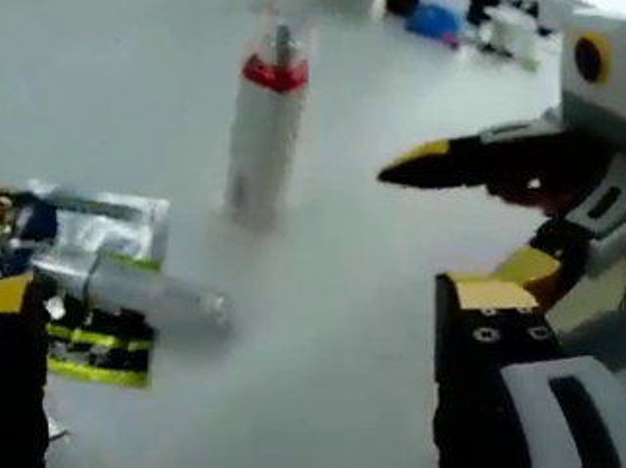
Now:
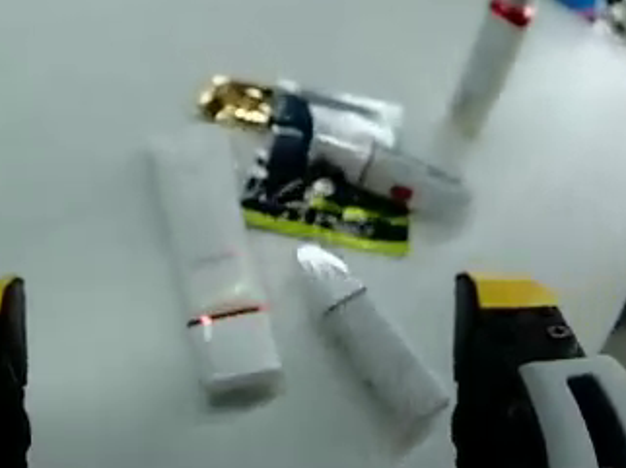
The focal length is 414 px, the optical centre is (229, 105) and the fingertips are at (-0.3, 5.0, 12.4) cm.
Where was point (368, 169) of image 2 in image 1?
[87, 292]
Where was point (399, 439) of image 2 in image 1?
out of view
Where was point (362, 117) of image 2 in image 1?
[117, 220]
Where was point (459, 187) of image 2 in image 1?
[201, 305]
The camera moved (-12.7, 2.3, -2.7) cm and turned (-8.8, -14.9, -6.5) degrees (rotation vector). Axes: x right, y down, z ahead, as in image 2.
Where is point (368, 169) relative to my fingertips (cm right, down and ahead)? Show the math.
Match in image 1: (87, 292)
Lens distortion: too large to triangulate
Estimated depth ≈ 26.9 cm
Right of the camera ≈ 9.5 cm
Down from the camera ≈ 4.4 cm
From the fingertips = (right, down, depth) − fingertips = (9.5, 4.4, 26.9) − (-0.3, 5.0, 12.4) = (9.8, -0.6, 14.5) cm
Is that point where the fingertips would close? no
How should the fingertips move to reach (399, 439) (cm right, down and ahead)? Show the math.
Match in image 1: out of view, so can't triangulate
Estimated depth ≈ 15.0 cm
Right of the camera ≈ 9.0 cm
Down from the camera ≈ 17.7 cm
From the fingertips = (right, down, depth) − fingertips = (9.0, 17.7, 15.0) − (-0.3, 5.0, 12.4) = (9.3, 12.7, 2.6) cm
Is that point where the fingertips would close? no
